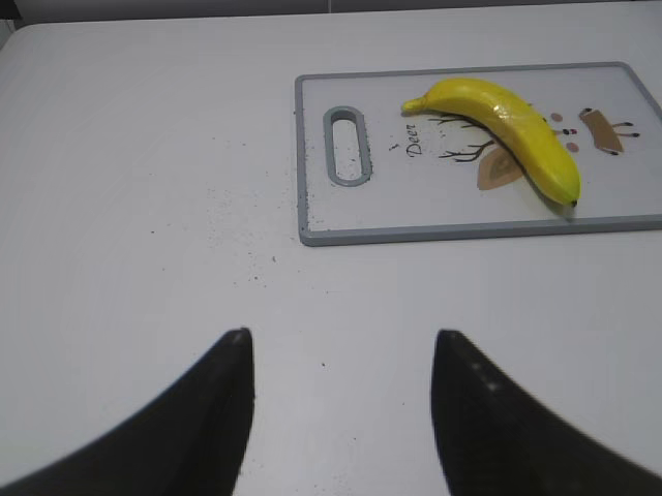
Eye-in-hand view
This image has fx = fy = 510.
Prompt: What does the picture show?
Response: A yellow banana lies on a grey-edged cutting board on a white surface, with two dark gripper fingers at the bottom of the view.

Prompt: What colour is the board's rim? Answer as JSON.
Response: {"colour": "grey"}

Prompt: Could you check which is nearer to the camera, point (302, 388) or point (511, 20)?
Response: point (302, 388)

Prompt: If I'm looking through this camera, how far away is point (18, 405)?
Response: 33.9 centimetres

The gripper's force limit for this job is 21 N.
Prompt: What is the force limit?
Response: The gripper's force limit is 21 N.

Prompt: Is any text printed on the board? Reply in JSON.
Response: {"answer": "yes"}

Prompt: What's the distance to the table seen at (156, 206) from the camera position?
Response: 44.9 centimetres

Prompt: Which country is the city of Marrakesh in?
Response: Marrakesh is in Morocco.

